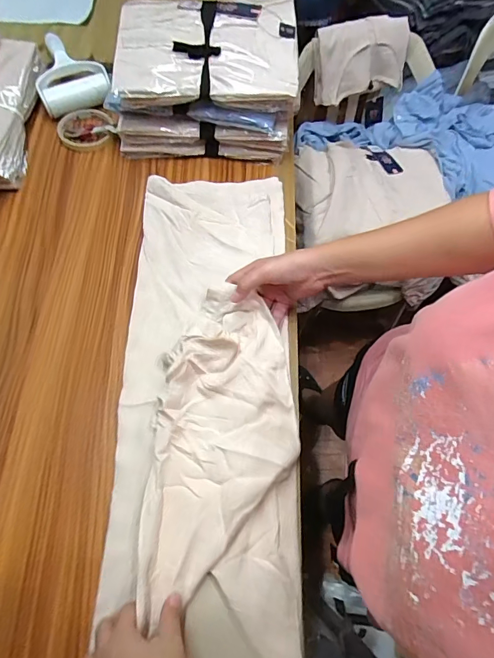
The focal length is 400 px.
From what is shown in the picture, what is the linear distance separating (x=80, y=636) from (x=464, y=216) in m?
0.571

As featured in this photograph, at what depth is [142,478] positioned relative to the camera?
1.465ft

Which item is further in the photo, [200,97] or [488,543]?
[200,97]

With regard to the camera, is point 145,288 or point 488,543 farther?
point 145,288

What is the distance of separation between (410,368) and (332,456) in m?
1.128

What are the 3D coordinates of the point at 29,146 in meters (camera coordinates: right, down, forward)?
(-0.344, -0.289, 0.629)

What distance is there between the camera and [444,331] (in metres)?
0.249

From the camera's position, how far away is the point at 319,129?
3.391 feet

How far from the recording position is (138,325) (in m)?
0.522

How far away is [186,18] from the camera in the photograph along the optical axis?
569mm

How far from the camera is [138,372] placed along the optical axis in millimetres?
494

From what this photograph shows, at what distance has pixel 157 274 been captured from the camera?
0.546 meters

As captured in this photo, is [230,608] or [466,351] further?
[230,608]

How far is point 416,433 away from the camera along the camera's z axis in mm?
257

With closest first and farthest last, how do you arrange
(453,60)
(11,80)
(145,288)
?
(145,288) < (11,80) < (453,60)

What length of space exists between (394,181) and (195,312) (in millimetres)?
683

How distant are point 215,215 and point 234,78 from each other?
18.4 cm

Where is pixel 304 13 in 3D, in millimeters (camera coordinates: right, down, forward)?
(187, -1033, 1303)

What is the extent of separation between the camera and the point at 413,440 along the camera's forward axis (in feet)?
0.851

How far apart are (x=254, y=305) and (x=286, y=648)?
14.01 inches

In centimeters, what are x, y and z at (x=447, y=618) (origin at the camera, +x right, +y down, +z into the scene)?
(9.8, 14.1, 19.4)

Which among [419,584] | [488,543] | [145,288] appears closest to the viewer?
[488,543]

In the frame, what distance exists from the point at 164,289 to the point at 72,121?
1.184ft
